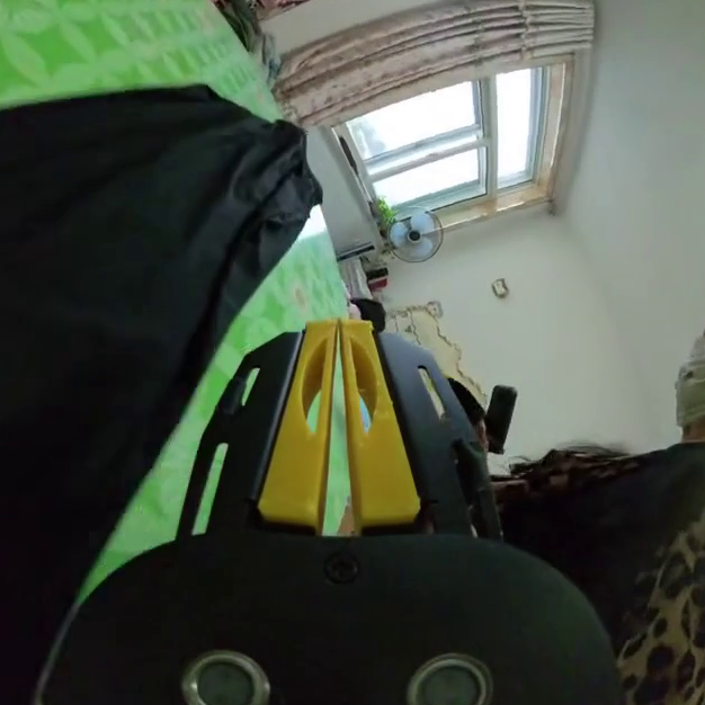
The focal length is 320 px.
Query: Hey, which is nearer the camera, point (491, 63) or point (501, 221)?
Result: point (491, 63)
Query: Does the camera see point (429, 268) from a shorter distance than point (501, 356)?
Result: no
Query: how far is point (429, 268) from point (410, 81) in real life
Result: around 2.10 m
